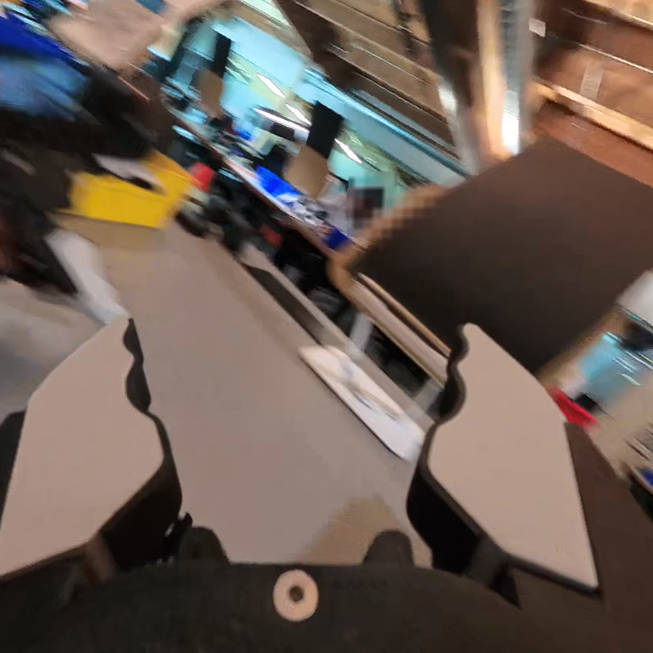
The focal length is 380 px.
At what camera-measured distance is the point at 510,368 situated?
0.105m

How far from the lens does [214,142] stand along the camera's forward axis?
8.649 feet

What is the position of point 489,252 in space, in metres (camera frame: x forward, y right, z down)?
(0.544, 0.220, -0.100)

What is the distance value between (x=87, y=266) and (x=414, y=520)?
25.7 centimetres

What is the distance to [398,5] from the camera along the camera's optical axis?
14.817 feet

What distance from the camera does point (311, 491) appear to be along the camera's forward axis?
348 millimetres

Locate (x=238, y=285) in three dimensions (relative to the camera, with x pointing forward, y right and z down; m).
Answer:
(0.667, -0.163, -0.071)

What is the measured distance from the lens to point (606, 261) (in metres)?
0.528

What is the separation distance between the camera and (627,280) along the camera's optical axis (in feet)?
1.676

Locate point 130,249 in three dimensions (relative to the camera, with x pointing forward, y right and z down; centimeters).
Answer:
(49.8, -27.1, -10.4)

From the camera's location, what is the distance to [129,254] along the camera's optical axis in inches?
19.21

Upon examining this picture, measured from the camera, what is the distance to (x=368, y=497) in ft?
1.316

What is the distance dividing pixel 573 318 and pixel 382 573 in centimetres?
52.5

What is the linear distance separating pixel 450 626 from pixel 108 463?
0.062m

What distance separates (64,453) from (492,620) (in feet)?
0.251

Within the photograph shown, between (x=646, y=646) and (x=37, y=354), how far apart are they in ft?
1.094

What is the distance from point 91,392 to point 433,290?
0.491m

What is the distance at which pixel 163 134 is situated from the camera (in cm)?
18.7
